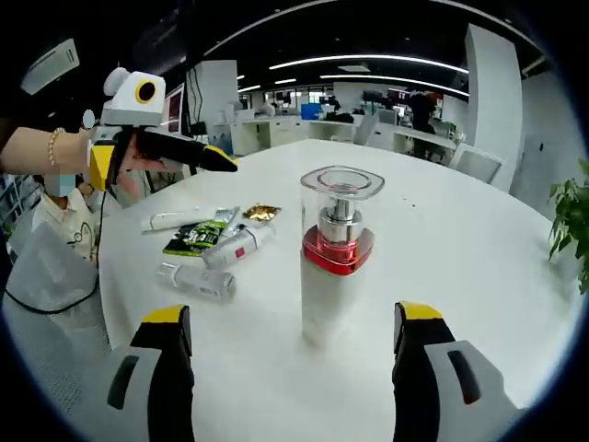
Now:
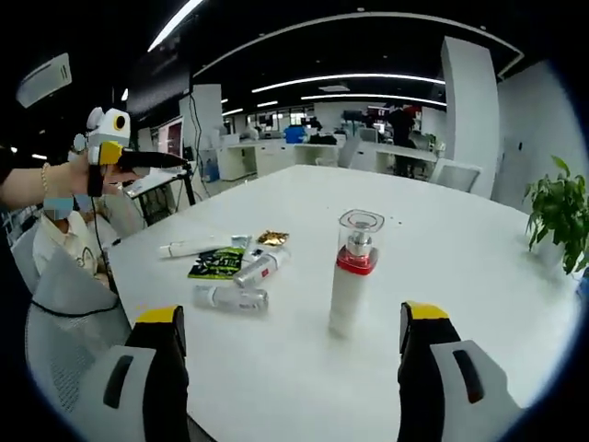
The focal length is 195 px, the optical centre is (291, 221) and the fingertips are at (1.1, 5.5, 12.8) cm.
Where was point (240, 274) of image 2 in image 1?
[210, 252]
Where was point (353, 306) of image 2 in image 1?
[332, 313]
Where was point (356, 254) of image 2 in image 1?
[333, 239]
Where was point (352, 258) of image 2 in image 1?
[327, 246]
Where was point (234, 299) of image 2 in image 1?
[195, 281]
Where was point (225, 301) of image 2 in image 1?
[187, 282]
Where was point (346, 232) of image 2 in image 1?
[317, 201]
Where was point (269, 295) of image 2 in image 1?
[237, 279]
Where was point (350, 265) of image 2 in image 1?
[323, 259]
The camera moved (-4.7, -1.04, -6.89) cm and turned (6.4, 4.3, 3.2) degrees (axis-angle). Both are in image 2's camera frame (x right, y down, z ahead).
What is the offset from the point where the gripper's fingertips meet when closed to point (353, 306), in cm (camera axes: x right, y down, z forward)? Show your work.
Match in image 1: (332, 313)
Lens distortion: small
With the camera's turn undone = (332, 313) rotated by (-6.4, -4.3, -3.2) degrees = (325, 337)
Disparity in y = 337 − 306 = 31 px
Pixels from centre = 337 − 221 = 116 px
Depth = (focal length × move down − pixels from centre × move ahead) ÷ disparity = (195 × (-1.04) − 116 × (-6.89)) ÷ 31 = (-202.8 − (-799.24)) ÷ 31 = 596.44 ÷ 31 = 19.2 cm
Right of the camera ≈ 6.8 cm
Down from the camera ≈ 9.3 cm
From the fingertips = (right, down, depth) − fingertips = (6.8, 9.3, 19.2) − (1.1, 5.5, 12.8) = (5.7, 3.8, 6.4) cm
Is that point where the fingertips would close? no
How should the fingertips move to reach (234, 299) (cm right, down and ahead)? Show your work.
Match in image 1: (195, 281)
Lens distortion: too large to triangulate
Estimated depth ≈ 26.8 cm
Right of the camera ≈ -8.6 cm
Down from the camera ≈ 11.8 cm
From the fingertips = (right, down, depth) − fingertips = (-8.6, 11.8, 26.8) − (1.1, 5.5, 12.8) = (-9.7, 6.3, 14.0) cm
Is that point where the fingertips would close? no
